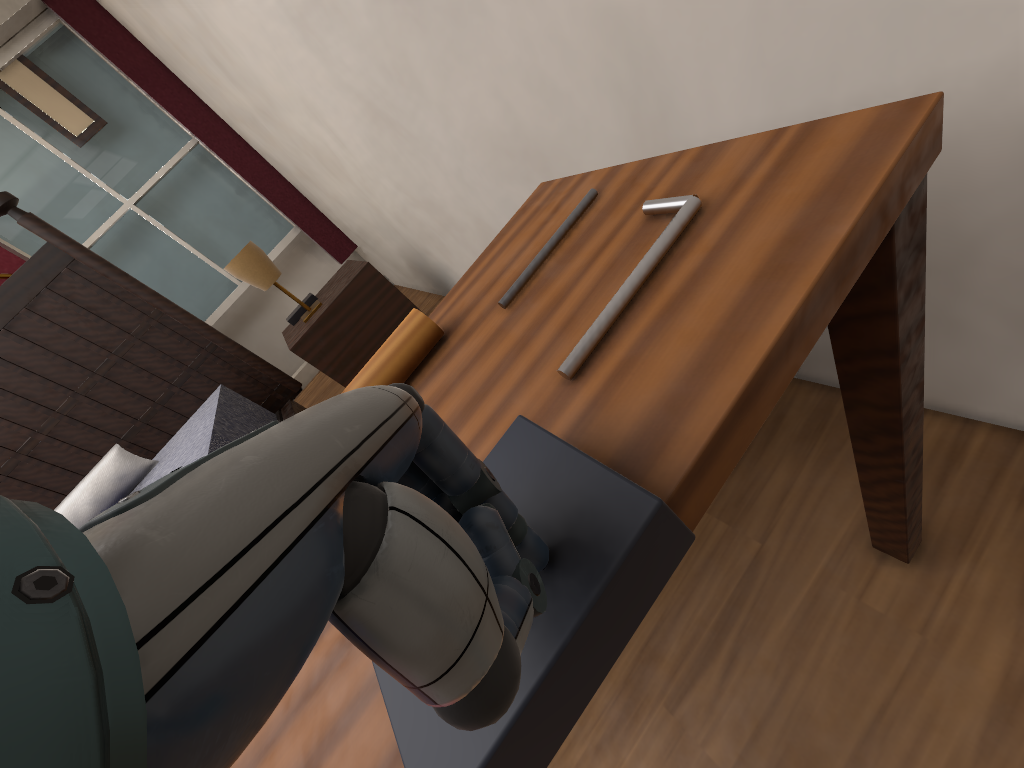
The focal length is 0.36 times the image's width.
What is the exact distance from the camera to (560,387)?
0.286 m

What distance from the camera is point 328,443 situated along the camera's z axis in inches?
3.20

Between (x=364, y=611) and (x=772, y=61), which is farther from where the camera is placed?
(x=772, y=61)

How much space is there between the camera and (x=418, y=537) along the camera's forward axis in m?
0.078

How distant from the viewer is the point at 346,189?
6.944 feet

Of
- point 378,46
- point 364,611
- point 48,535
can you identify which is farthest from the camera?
point 378,46

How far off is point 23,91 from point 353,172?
2157 mm

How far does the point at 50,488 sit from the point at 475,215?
2.487m

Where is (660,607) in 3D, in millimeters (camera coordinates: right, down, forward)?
(323, 486, 869)

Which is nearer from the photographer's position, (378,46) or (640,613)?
(640,613)

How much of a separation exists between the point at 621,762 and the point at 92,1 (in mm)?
4044

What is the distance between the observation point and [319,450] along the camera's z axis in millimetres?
78

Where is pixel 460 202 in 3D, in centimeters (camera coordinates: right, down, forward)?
(-17.6, -62.1, 136.8)

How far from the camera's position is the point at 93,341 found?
1915 millimetres

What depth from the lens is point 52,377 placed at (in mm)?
1874

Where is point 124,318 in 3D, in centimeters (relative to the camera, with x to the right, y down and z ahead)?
(-189.0, -32.0, 195.1)

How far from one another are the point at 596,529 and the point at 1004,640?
86.0 cm

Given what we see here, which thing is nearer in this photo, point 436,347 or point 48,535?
point 48,535

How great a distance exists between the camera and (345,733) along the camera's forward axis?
0.744 feet

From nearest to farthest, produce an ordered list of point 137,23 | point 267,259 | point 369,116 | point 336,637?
point 336,637
point 369,116
point 267,259
point 137,23

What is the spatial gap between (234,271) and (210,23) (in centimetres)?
90.1

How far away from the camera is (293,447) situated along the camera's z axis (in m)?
0.076

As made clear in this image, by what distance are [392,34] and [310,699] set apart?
1.175 meters
